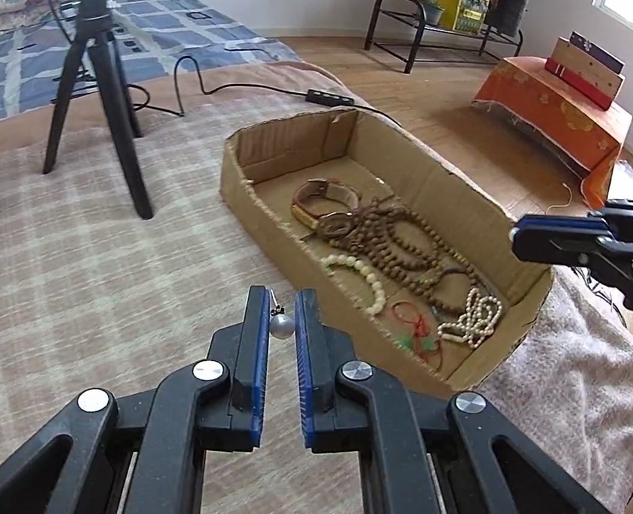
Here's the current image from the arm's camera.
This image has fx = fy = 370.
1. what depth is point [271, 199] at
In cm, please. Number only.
33.0
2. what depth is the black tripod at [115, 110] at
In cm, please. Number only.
24.8
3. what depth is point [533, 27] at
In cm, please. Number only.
211.0
